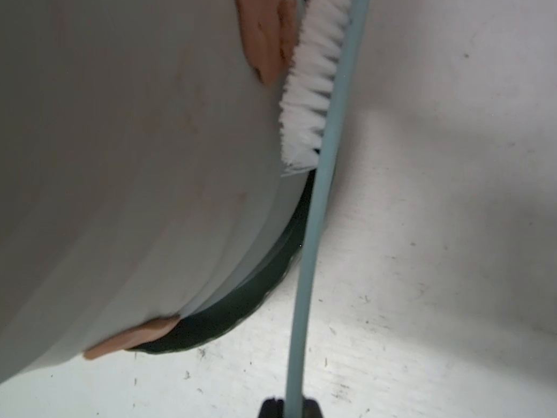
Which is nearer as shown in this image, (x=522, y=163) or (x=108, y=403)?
(x=522, y=163)

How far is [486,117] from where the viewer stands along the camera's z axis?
0.15 m

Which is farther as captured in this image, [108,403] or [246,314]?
[108,403]

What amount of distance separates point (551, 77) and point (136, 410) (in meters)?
0.27

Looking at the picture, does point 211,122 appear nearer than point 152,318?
Yes

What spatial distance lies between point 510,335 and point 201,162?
13.7 centimetres

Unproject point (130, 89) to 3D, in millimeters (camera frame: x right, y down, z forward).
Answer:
(-26, -20, 64)

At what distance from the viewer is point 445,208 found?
0.15 metres

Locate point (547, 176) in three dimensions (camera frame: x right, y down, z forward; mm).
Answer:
(105, -12, 140)

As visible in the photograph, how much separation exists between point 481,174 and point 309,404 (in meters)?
0.12

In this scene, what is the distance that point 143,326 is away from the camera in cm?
11.0

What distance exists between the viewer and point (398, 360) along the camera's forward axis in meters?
0.16

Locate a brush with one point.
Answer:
(316, 60)

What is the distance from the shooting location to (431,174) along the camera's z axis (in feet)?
0.52

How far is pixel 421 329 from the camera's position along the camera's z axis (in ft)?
0.51

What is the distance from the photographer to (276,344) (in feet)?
0.60

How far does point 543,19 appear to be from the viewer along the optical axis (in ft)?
0.47
